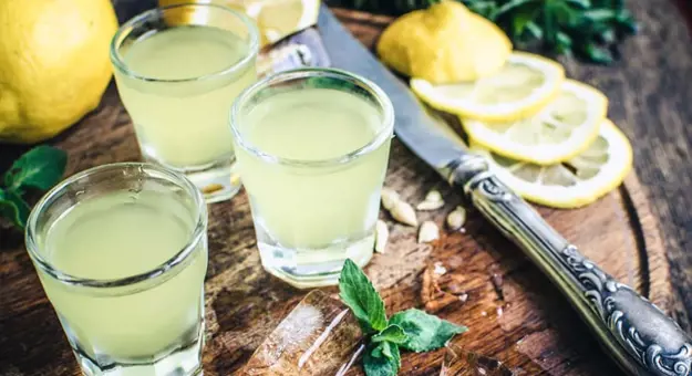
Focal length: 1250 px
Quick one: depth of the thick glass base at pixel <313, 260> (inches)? 15.0
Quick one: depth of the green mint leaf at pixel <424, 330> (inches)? 14.4
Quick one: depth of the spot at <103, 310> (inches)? 12.9
